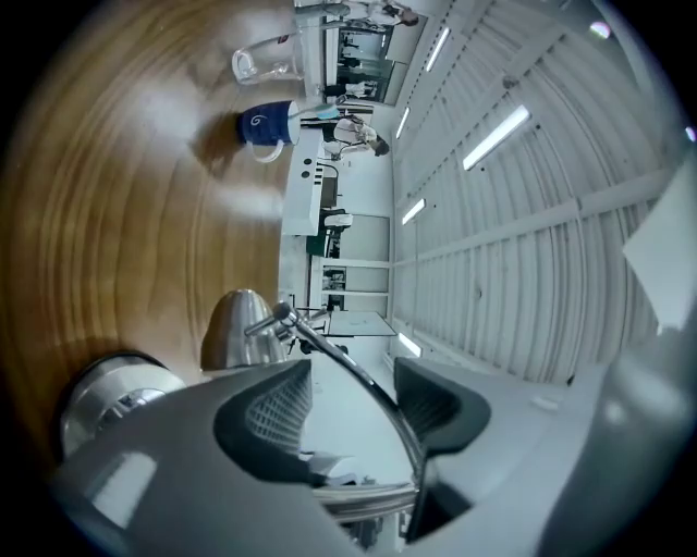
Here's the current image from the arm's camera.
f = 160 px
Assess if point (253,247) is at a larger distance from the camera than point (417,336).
Nope.
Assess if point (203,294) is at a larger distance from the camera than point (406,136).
Nope.
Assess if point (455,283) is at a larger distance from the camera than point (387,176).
Nope.
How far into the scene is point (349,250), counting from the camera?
About 4.19 m.
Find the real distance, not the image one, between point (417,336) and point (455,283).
About 1.40 m.
